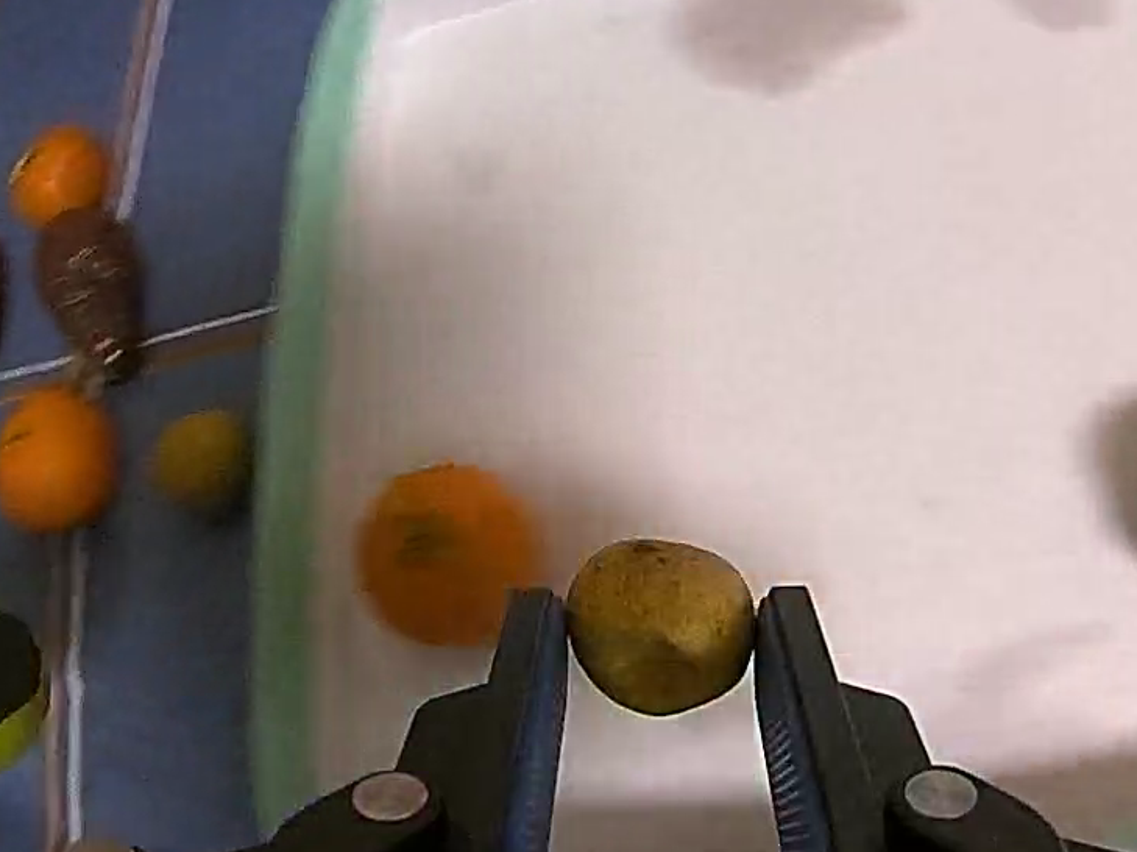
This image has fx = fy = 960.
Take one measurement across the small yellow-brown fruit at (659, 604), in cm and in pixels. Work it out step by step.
Physical size ≈ 2.3 cm
Edge pixels: (659, 540), (659, 717)
Size in pixels = 717 − 540 = 177 px
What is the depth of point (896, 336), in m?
0.192
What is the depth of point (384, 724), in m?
0.188
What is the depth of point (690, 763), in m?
0.171
